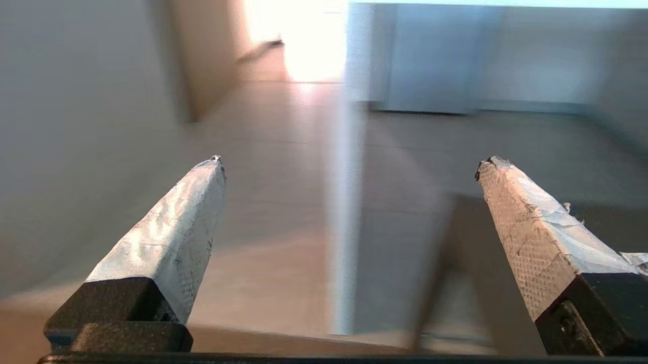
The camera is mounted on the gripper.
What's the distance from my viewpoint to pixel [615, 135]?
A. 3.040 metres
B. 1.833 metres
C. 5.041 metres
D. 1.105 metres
B. 1.833 metres
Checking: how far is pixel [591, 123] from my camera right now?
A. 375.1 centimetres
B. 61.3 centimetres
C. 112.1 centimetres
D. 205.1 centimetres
D. 205.1 centimetres
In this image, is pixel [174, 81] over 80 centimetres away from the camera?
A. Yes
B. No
A. Yes
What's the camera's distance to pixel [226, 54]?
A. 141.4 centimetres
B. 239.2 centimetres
B. 239.2 centimetres
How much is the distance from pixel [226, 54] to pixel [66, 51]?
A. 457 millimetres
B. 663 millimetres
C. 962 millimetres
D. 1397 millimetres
D. 1397 millimetres
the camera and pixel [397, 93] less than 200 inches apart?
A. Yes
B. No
A. Yes
